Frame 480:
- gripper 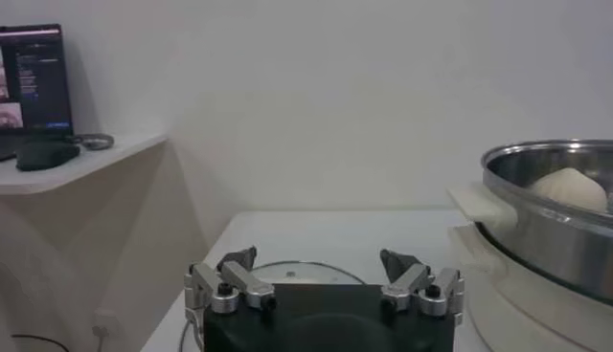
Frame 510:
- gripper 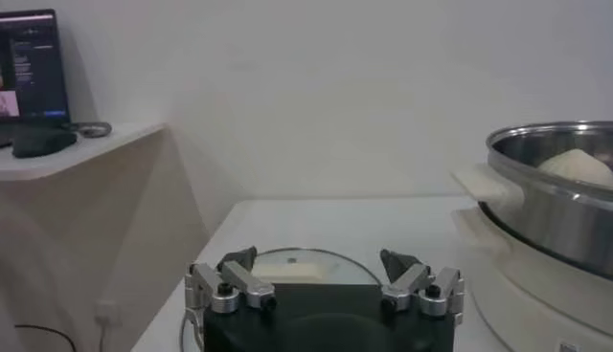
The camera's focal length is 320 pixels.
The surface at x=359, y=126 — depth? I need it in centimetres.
71.8 centimetres

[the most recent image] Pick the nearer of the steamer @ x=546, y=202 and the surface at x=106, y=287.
the steamer @ x=546, y=202

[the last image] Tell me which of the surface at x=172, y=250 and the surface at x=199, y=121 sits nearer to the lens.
the surface at x=199, y=121

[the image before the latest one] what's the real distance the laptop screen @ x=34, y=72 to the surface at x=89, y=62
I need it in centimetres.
12.1 centimetres

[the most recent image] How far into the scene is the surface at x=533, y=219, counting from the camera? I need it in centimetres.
28.1 centimetres

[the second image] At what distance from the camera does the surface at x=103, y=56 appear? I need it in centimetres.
73.8 centimetres

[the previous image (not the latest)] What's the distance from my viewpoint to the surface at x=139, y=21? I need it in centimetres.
70.7 centimetres

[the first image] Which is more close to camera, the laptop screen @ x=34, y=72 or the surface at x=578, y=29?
the surface at x=578, y=29

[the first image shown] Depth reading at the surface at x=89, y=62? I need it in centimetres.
75.3 centimetres

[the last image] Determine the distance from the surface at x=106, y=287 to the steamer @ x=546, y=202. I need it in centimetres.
115.6 centimetres

